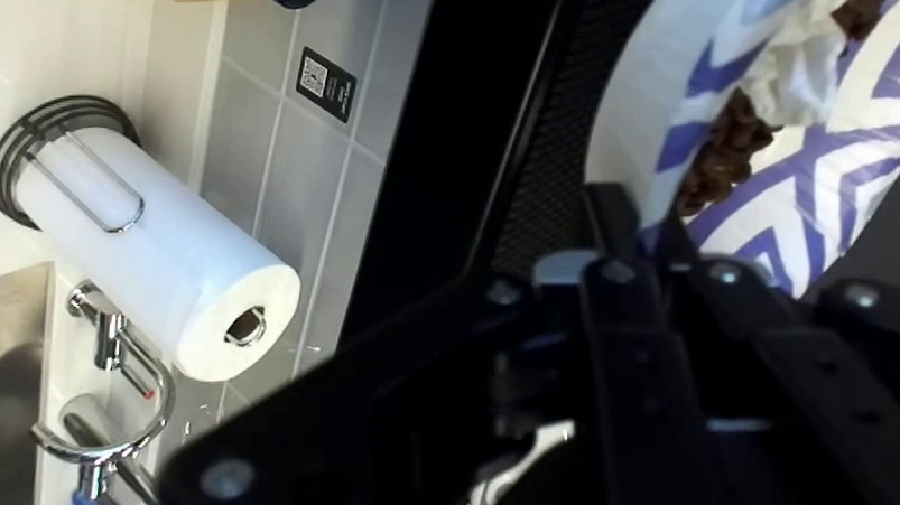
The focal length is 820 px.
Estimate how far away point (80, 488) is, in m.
1.185
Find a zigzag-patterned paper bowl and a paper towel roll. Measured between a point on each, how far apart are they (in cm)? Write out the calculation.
Zigzag-patterned paper bowl: pixel (652, 119), depth: about 15.4 cm
Paper towel roll: pixel (200, 284), depth: about 74.0 cm
Offset across the image: about 30.4 cm
Depth offset = 74.0 - 15.4 = 58.6 cm
Straight-line distance = sqrt(offset across the image^2 + depth offset^2) = sqrt(30.4^2 + 58.6^2) = 66.0 cm
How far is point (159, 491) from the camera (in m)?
0.083
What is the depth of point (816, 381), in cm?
9.4
